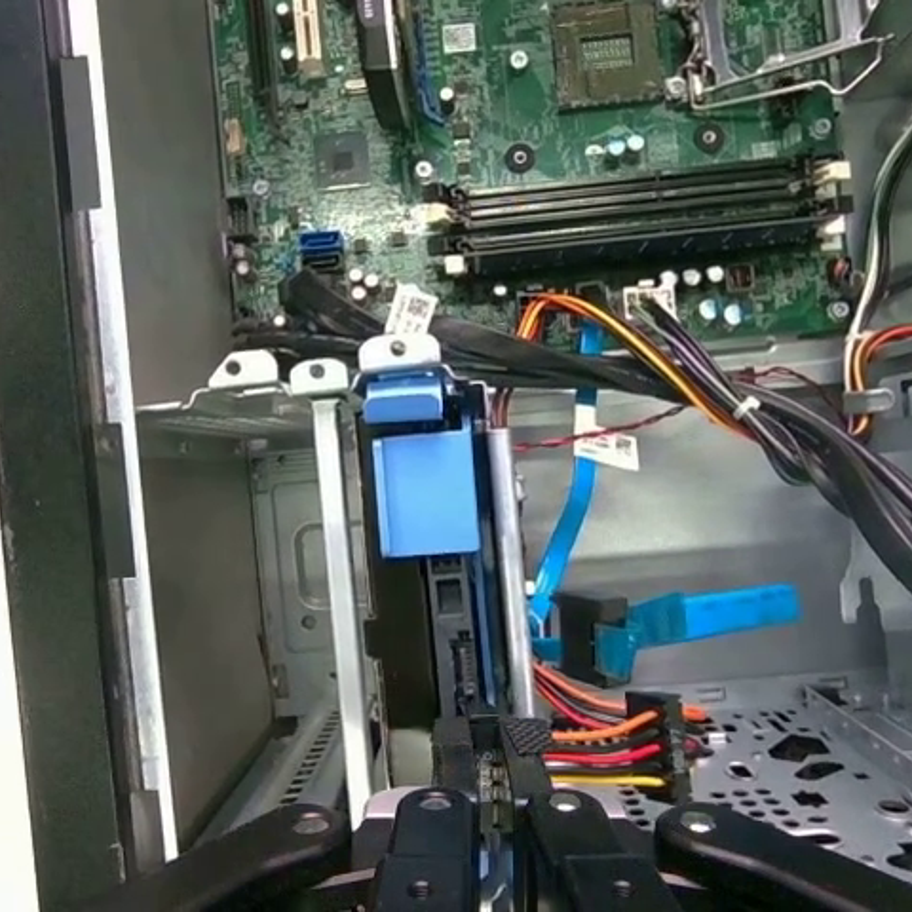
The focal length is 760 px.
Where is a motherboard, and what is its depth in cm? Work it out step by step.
Pixel: (477, 152)
Edge pixels: (225, 170), (846, 170)
Size in pixels = 846 − 225 = 621 px
Real size ≈ 23.8 cm
Distance from the camera = focal length × real size / size in pixels = 760 × 23.8 / 621 = 29.1 cm
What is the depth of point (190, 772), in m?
0.20
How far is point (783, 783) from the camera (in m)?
0.24
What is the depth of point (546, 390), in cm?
27.4
